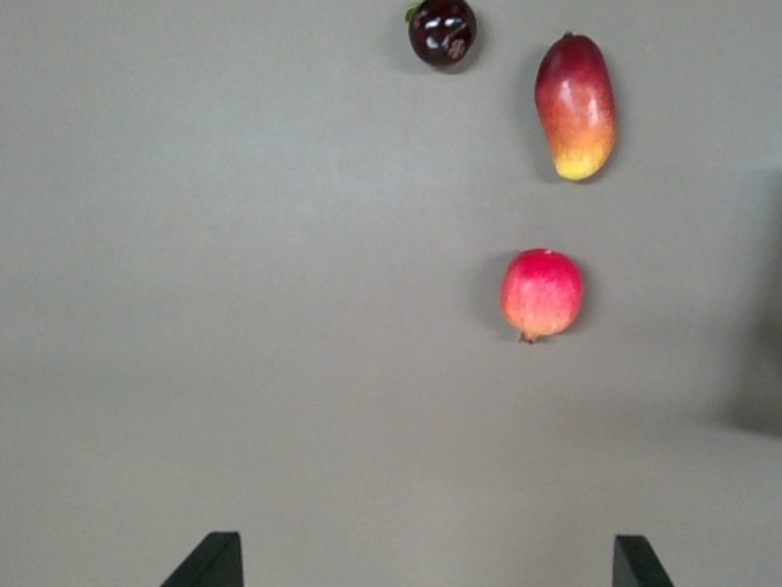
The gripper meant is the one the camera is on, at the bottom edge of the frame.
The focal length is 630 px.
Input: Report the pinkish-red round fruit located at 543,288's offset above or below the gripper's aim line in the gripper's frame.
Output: 6.3 centimetres up
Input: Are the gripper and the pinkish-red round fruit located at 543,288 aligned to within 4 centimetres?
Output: No
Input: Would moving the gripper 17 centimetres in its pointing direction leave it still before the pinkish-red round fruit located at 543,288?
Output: Yes
